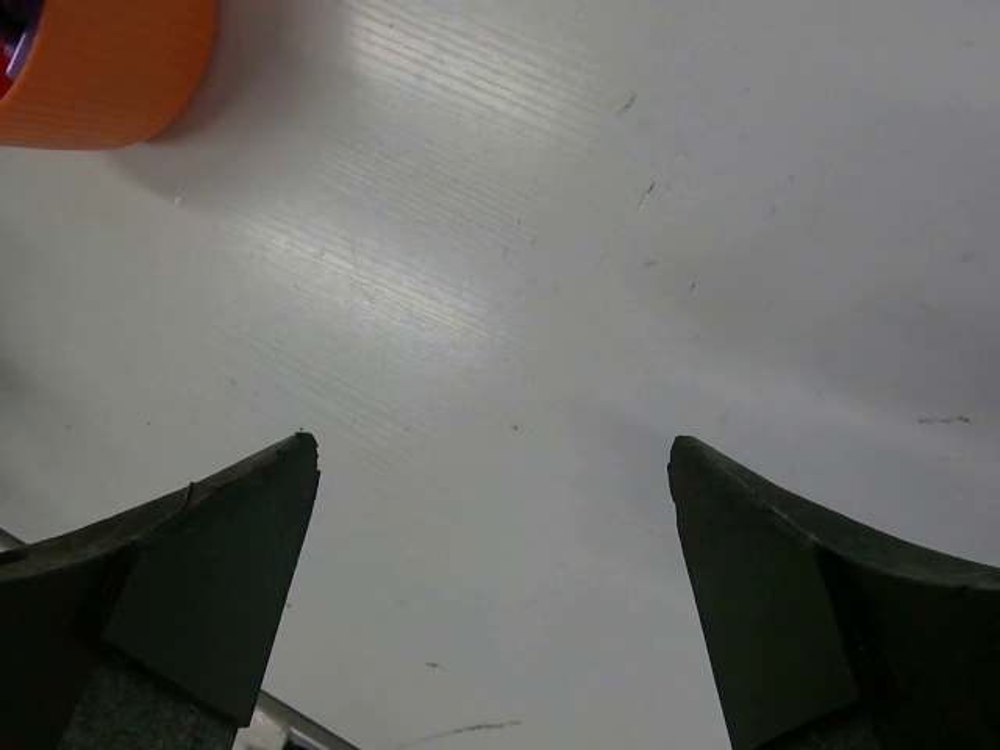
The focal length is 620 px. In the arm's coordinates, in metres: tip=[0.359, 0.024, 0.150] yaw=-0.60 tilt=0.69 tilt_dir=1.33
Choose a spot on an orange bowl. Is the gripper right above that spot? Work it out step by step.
Orange bowl: at (116, 66)
Where the gripper would land: (589, 342)
Error right in the image ~ -0.179 m
Error up in the image ~ 0.114 m
Image right, in the arm's axes = (cos(yaw), sin(yaw)) = (cos(-0.60), sin(-0.60)) = (0.825, -0.565)
Image up, in the arm's axes = (-sin(yaw), cos(yaw)) = (0.565, 0.825)
Move = error right * image right + error up * image up = -0.179 * (0.825, -0.565) + 0.114 * (0.565, 0.825) = (-0.083, 0.195) m
Goal = tip + move = (0.359, 0.024) + (-0.083, 0.195) = (0.276, 0.219) m
Length of the move = sqrt((-0.083)**2 + 0.195**2) = 0.212 m
Lined up (within 0.02 m)? 0.212 >= 0.02, so no
